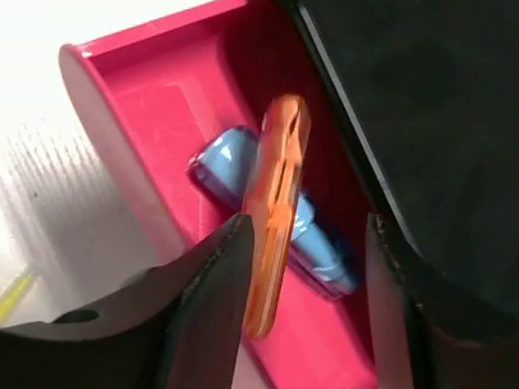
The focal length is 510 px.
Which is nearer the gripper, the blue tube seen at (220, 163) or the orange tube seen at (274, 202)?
The orange tube.
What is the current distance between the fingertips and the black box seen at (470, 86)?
9.9 centimeters.
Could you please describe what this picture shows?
A dark two-fingered gripper is positioned over an open container with two elongated, shiny objects in view, beside a large dark surface.
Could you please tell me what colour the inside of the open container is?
The inside of the container is bright pinkish red.
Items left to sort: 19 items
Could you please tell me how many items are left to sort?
19 items
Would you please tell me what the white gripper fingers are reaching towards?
The gripper fingers are black, not white.
